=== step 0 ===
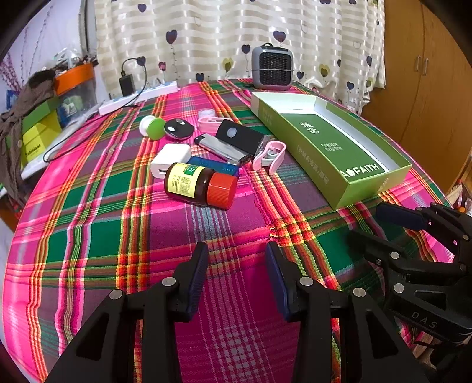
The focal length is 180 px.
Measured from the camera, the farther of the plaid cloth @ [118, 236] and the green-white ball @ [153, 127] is the green-white ball.
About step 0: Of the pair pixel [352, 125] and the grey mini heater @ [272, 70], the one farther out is the grey mini heater @ [272, 70].
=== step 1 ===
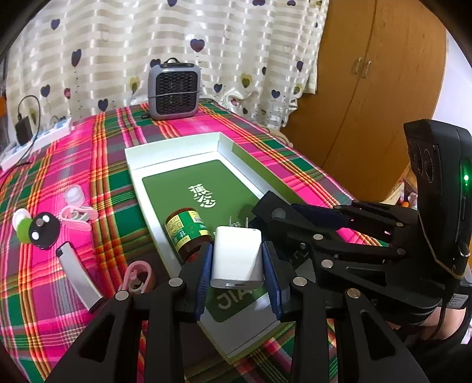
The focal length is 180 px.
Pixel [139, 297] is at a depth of 7 cm.
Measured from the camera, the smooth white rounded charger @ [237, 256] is 11 cm away.
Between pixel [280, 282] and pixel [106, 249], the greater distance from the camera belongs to pixel [106, 249].
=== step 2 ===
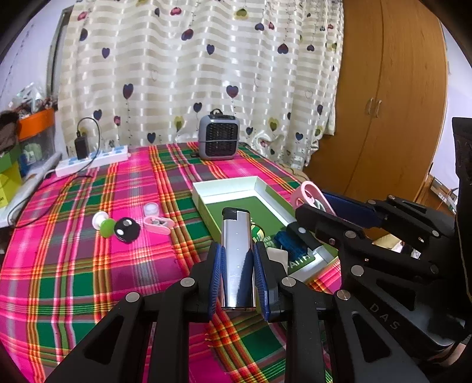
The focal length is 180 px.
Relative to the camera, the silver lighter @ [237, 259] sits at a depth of 11 cm.
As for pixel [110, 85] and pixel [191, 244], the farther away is pixel [110, 85].
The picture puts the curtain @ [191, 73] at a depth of 59 cm.
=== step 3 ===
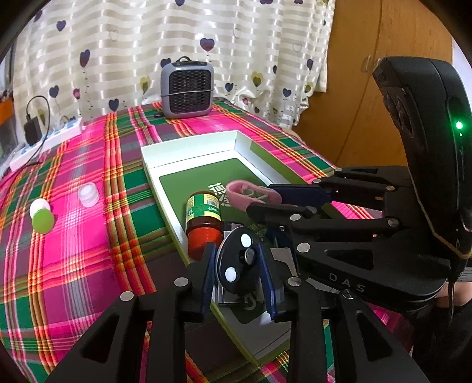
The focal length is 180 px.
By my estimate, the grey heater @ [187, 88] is 32 cm from the camera.
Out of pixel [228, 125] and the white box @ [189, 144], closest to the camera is the white box @ [189, 144].
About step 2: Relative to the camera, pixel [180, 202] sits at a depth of 34 cm.
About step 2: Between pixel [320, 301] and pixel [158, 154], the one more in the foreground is pixel [320, 301].
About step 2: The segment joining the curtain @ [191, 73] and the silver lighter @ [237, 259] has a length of 75 cm.
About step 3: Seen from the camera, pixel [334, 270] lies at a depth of 7 cm.
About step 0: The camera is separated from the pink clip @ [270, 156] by 19 cm.
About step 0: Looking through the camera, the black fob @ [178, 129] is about 23 cm away.
